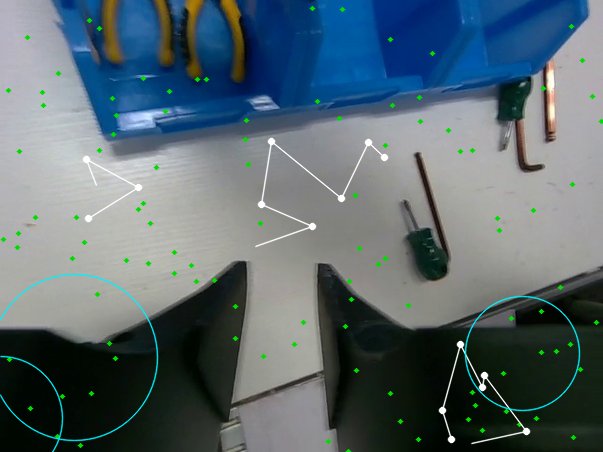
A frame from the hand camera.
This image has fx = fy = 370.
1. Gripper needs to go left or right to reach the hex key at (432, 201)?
Right.
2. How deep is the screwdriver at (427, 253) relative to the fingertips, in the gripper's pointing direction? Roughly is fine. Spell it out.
Sixteen centimetres.
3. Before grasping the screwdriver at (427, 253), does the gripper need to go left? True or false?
False.
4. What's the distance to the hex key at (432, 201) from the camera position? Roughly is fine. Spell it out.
Forty-four centimetres.
